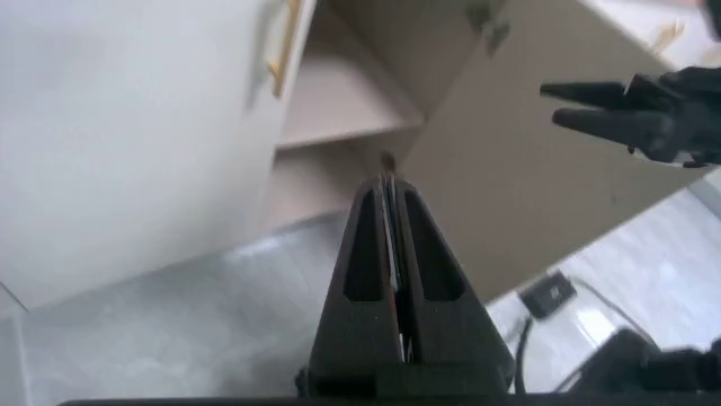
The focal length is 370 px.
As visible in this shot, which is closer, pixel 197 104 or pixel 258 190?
pixel 197 104

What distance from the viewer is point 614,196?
0.563 metres

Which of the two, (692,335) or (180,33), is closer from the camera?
(180,33)

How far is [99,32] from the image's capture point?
319mm

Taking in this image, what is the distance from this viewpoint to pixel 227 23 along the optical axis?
0.373m

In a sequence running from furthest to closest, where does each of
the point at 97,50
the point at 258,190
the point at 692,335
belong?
the point at 692,335
the point at 258,190
the point at 97,50

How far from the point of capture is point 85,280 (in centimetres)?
61.7

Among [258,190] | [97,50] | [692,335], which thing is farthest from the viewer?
[692,335]

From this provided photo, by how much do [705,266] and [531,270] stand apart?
5.238 feet

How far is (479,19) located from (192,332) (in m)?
0.837

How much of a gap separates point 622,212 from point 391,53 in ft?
1.812

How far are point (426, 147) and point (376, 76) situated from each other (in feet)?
0.639

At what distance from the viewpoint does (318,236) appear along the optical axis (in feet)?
3.488

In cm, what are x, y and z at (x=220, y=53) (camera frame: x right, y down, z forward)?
(-15.2, -16.9, 39.8)

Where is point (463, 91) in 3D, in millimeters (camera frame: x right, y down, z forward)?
(204, -230, 725)

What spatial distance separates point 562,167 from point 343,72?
463mm

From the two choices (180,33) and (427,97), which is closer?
(180,33)

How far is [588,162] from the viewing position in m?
0.580

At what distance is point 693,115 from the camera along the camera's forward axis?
28.2 cm

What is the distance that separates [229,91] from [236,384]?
2.001 ft

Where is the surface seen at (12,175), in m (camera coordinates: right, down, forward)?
(-0.370, -0.036, 0.388)

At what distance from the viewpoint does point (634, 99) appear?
1.105 ft

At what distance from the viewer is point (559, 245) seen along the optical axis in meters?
0.665
